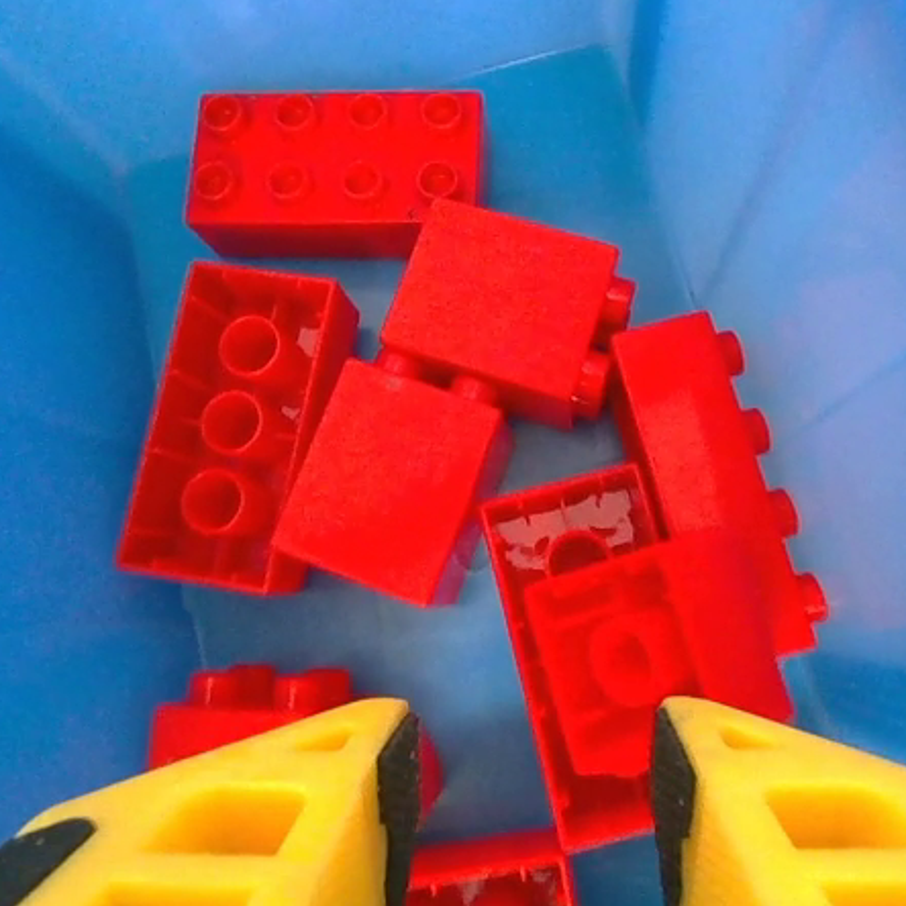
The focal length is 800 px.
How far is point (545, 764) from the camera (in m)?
0.14
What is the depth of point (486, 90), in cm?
19.4
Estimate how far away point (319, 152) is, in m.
0.17
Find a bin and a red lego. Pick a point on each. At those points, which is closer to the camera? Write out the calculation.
Bin: at (835, 149), depth ≈ 9.9 cm
Red lego: at (294, 174), depth ≈ 17.0 cm
Comparison: 9.9 < 17.0
Answer: bin
